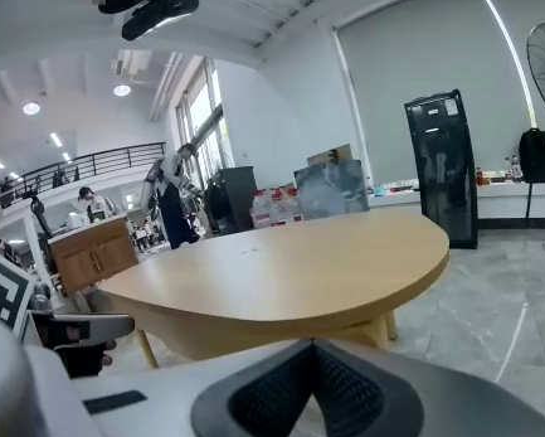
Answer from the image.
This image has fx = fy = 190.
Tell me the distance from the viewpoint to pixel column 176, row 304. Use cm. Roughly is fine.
Its depth is about 22 cm.
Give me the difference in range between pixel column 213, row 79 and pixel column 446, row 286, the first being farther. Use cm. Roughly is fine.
382 cm behind.
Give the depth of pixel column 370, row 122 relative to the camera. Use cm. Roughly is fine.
Around 188 cm.
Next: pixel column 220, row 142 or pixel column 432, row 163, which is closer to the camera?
Pretty sure it's pixel column 432, row 163.
